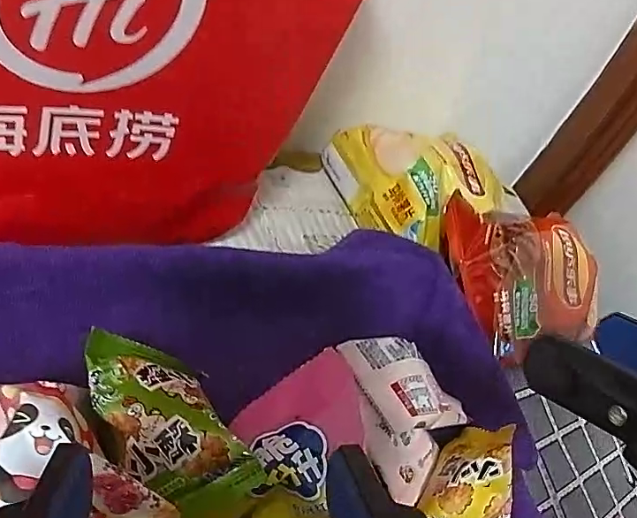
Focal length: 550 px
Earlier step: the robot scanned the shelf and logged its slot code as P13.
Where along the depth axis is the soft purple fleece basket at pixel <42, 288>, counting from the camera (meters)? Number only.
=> 0.226
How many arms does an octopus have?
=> Eight
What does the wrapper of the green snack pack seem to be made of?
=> Thin, shiny plastic film
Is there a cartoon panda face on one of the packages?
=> Yes, there is
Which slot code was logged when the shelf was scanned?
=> The slot code logged was P13.
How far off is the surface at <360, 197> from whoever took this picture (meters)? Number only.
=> 0.401
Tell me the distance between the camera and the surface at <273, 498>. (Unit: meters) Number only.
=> 0.193
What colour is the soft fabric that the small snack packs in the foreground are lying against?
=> Purple
